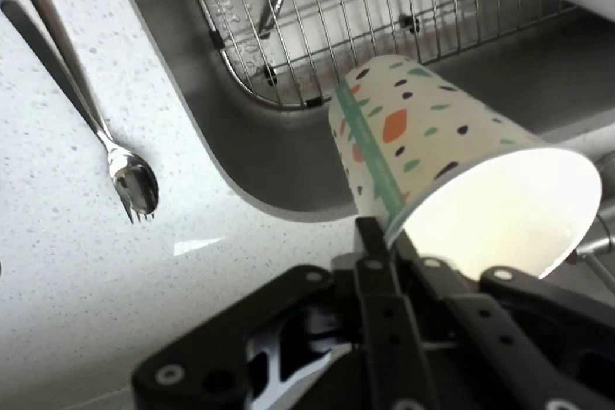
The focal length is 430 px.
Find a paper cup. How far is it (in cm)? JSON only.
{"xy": [457, 143], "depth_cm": 14.5}
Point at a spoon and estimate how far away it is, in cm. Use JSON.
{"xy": [132, 174], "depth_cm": 31.9}
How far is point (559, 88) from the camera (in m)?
0.474
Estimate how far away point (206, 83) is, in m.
0.434
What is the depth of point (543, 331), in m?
0.110
